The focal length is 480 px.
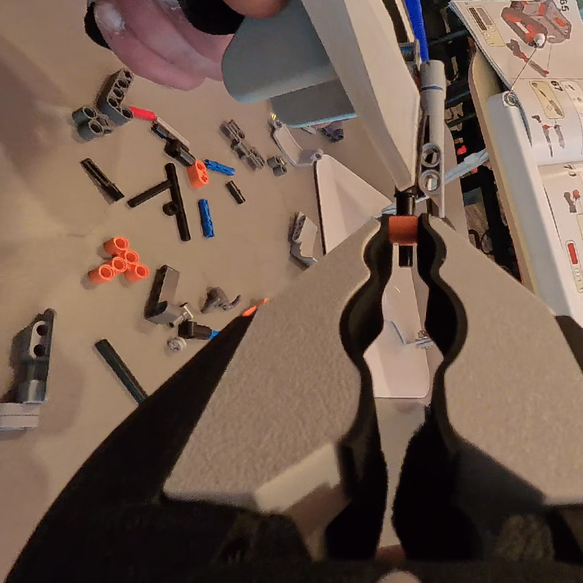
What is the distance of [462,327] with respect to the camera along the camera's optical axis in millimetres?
87

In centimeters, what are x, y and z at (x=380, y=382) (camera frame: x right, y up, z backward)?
(8.1, -7.9, -42.0)

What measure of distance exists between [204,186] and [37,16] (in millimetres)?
113

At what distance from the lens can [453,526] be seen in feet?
1.032

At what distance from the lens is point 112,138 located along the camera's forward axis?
28.1 centimetres

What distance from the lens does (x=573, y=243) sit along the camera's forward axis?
325mm

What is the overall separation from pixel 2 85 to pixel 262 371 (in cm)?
22.3

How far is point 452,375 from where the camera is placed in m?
0.078

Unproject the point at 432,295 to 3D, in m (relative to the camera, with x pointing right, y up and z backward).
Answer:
(0.031, -0.001, -0.101)

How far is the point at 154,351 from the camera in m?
0.264

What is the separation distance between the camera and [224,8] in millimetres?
160

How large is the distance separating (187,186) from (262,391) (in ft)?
0.820

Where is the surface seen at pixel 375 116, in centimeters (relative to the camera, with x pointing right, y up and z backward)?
(2.4, 5.0, -13.3)

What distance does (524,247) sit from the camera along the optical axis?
0.340 meters

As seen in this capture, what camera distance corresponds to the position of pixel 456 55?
2.706m
